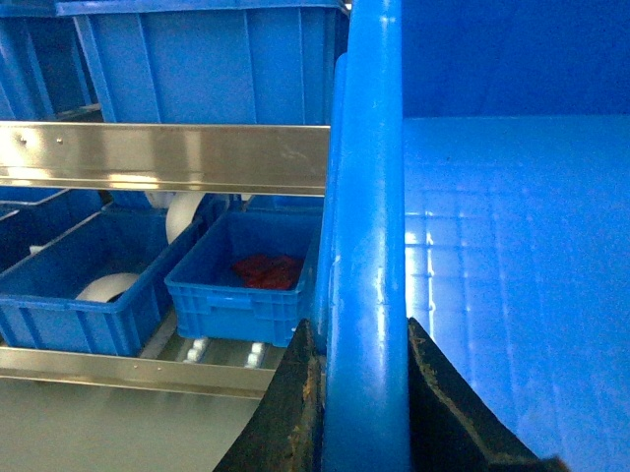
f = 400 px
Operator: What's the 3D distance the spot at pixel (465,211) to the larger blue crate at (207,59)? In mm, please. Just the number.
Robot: 401
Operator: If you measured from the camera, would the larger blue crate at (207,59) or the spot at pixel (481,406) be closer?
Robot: spot at pixel (481,406)
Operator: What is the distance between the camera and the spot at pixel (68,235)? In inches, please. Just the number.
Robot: 43.6
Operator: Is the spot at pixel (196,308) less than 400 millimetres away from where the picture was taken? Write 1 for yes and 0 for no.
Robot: 0
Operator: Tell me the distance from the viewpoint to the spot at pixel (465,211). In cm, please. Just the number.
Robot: 26.2
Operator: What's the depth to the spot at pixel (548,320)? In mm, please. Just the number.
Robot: 227
